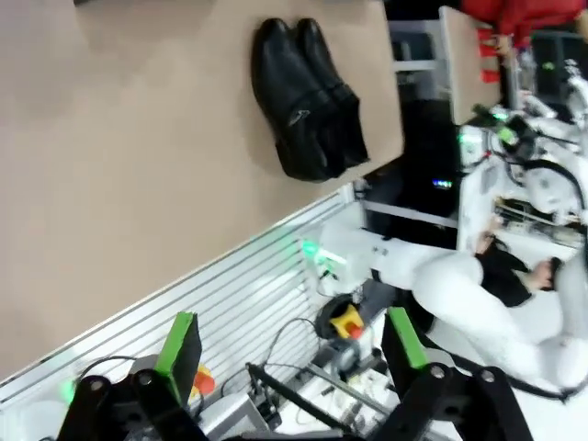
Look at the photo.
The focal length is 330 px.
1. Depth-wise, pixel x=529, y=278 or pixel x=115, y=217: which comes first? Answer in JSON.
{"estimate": "pixel x=115, y=217"}
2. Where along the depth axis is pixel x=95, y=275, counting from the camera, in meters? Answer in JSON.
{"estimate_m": 0.370}
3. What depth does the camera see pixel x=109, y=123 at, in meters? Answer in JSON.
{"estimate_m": 0.351}
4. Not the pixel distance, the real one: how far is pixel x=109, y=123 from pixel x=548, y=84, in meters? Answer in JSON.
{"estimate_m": 4.542}
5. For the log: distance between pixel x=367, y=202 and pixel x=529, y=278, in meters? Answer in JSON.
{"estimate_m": 1.418}
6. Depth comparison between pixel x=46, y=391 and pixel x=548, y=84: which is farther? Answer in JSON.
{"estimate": "pixel x=548, y=84"}
